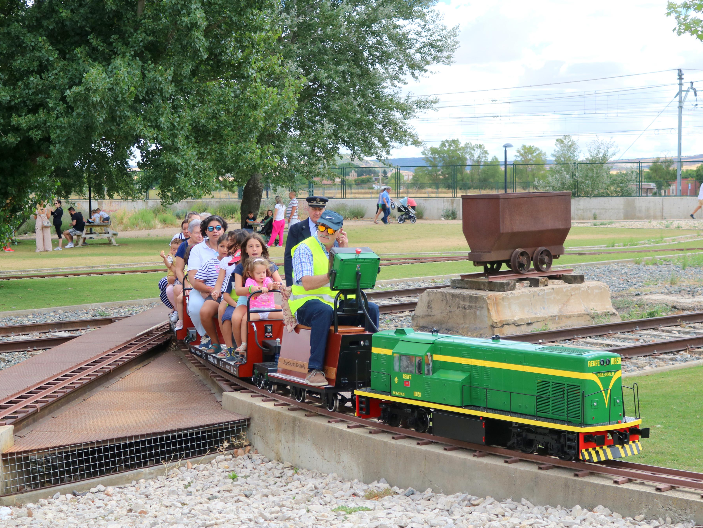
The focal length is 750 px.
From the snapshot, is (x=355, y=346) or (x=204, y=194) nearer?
(x=355, y=346)

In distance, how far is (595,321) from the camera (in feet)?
43.5

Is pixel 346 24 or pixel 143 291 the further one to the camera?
pixel 346 24

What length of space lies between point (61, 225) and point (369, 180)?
26600mm

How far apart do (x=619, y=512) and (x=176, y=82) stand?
1484 centimetres

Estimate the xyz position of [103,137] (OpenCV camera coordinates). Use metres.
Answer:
(-5.60, -2.86, 16.86)

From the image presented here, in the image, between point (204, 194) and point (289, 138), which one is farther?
point (289, 138)

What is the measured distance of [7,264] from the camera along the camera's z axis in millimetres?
24118

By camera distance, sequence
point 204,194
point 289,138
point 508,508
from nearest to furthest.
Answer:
1. point 508,508
2. point 204,194
3. point 289,138

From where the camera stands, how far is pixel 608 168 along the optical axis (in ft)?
159

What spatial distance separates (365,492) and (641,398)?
3372mm

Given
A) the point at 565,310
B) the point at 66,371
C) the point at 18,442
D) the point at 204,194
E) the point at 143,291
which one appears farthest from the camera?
the point at 204,194

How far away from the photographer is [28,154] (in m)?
18.1

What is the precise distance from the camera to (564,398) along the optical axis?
17.9ft

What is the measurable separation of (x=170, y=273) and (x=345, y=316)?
5259 mm

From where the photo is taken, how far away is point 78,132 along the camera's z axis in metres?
15.2

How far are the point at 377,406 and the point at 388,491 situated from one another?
0.91 meters

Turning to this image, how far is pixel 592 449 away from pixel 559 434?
24 cm

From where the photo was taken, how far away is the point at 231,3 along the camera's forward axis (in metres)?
17.0

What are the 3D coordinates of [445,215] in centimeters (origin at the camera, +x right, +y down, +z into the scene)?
(550, -288, 4440)

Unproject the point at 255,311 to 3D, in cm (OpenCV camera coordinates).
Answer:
(-108, 53, 847)

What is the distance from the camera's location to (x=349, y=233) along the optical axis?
3557 centimetres

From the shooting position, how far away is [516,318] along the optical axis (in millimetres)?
12500
